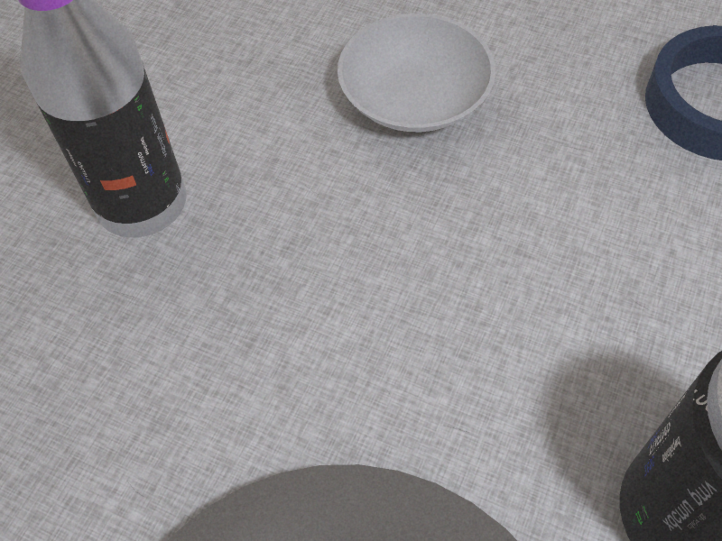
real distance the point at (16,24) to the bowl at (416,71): 29.4 centimetres
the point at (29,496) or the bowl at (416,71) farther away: the bowl at (416,71)
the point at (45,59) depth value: 38.8 centimetres
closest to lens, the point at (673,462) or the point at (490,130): the point at (673,462)
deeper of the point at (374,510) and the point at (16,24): the point at (16,24)
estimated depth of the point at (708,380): 30.9 centimetres
